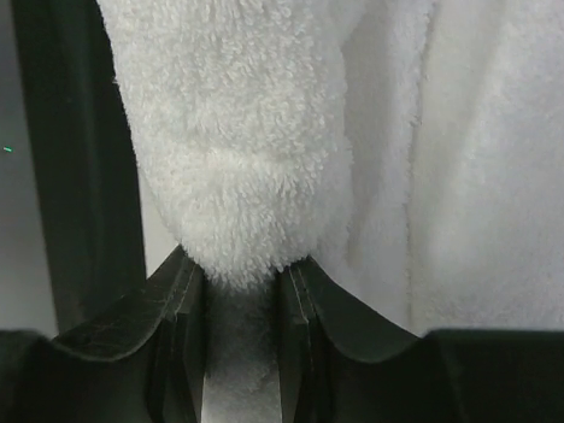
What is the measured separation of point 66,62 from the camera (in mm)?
282

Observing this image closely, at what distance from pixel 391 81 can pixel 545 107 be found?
0.141ft

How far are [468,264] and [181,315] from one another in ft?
0.342

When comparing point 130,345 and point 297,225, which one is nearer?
point 130,345

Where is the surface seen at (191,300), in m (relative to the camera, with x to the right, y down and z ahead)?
(-0.019, 0.018, 0.097)

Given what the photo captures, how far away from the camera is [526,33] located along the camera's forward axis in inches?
5.09

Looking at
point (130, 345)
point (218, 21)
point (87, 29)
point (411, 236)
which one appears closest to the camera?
point (130, 345)

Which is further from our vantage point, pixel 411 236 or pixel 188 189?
pixel 411 236

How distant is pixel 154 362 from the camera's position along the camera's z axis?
61 mm

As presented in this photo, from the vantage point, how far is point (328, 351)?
0.215ft

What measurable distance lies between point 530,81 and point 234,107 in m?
0.082

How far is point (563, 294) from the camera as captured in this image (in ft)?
0.467

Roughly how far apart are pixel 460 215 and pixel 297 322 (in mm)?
87

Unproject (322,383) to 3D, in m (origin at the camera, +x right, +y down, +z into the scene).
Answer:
(0.005, 0.023, 0.066)

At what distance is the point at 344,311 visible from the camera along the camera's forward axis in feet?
0.291

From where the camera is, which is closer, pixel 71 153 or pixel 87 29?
pixel 87 29

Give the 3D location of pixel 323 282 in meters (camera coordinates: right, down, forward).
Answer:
(0.009, 0.015, 0.105)

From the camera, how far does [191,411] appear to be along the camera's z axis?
0.326 ft

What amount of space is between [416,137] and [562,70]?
1.71 inches

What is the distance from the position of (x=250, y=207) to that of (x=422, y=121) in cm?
7.2

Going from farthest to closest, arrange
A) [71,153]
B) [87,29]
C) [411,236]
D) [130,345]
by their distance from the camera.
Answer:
[71,153] → [87,29] → [411,236] → [130,345]

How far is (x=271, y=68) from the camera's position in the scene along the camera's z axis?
0.352 feet

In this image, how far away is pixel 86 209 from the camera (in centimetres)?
31.2
